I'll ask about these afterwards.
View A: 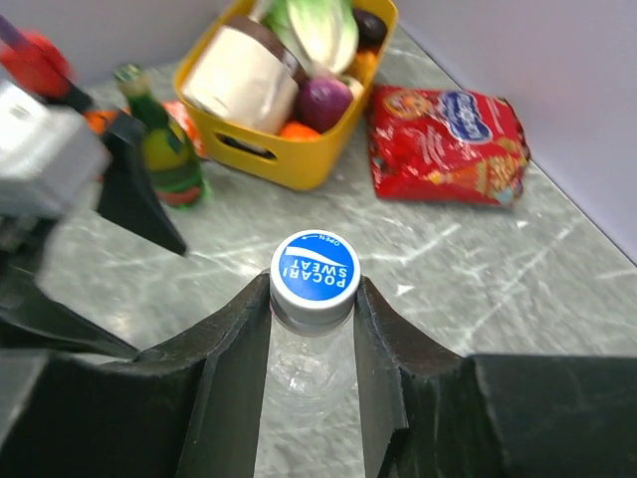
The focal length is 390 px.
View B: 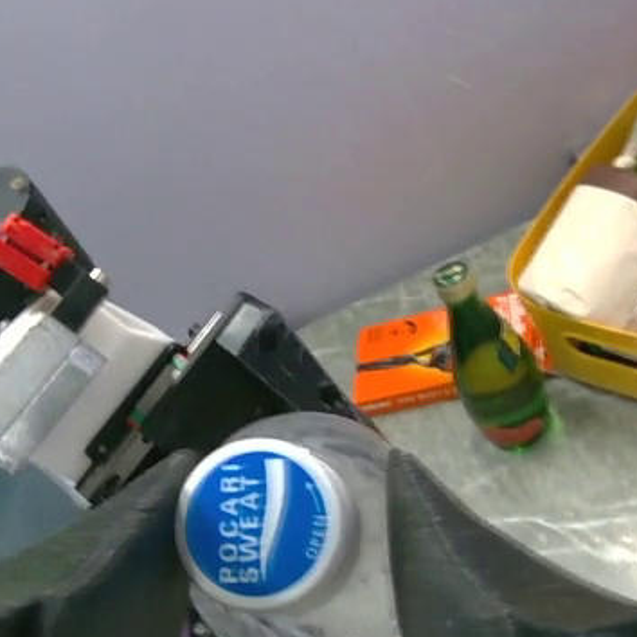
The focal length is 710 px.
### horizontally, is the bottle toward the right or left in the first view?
left

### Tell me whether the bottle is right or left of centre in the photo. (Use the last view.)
right

